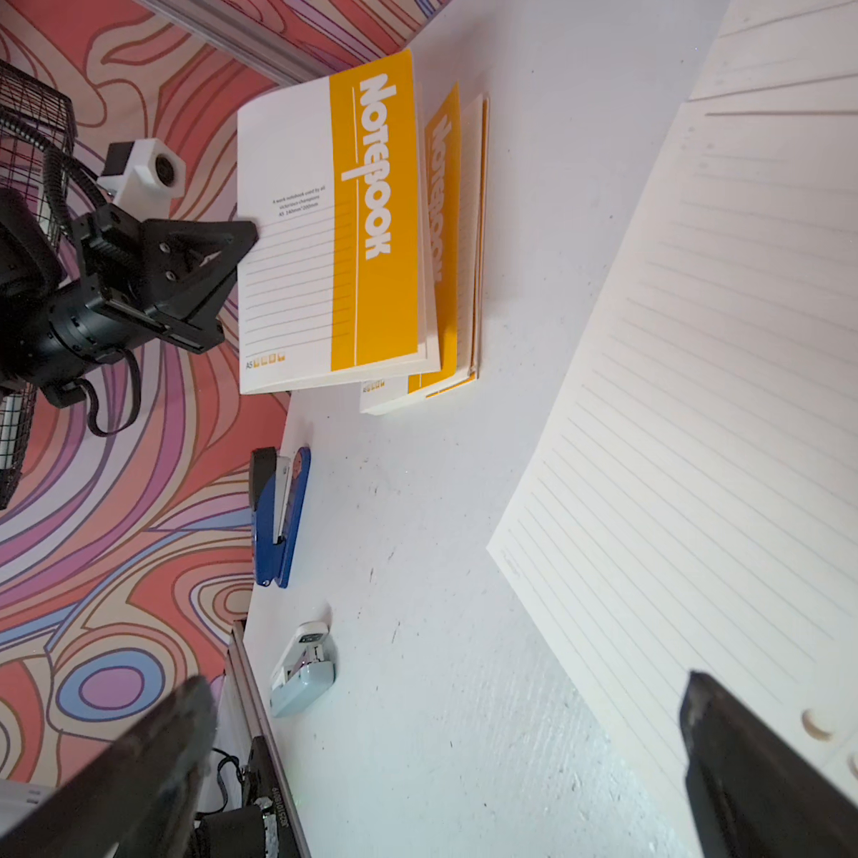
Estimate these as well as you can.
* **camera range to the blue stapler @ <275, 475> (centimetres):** 53.7
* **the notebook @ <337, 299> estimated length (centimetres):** 20.5
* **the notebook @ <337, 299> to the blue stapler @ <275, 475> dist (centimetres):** 28.4
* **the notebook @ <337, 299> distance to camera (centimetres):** 31.5
